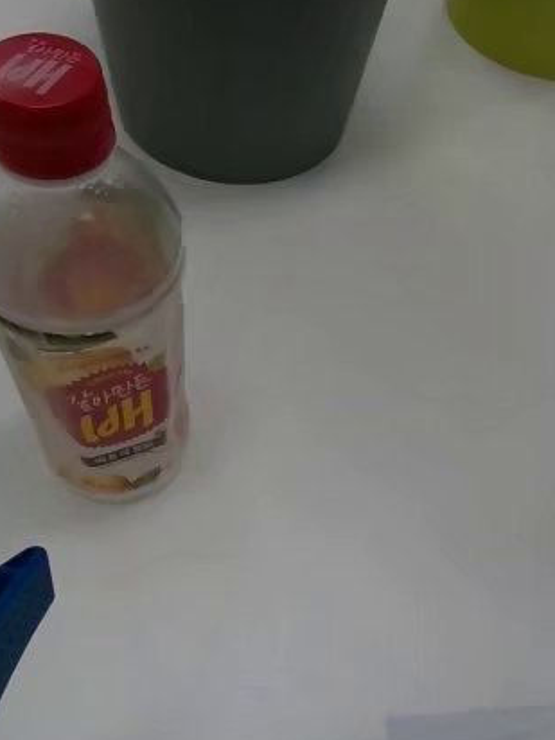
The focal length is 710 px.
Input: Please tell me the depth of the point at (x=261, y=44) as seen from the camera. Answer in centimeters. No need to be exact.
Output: 36 centimeters
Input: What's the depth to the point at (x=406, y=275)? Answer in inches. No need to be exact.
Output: 17 inches
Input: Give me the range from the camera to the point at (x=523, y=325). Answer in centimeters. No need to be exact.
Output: 41 centimeters
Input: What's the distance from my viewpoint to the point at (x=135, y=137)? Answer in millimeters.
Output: 454 millimeters
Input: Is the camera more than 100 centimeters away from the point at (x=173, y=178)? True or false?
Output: False
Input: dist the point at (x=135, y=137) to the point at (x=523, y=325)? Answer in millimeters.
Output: 269 millimeters
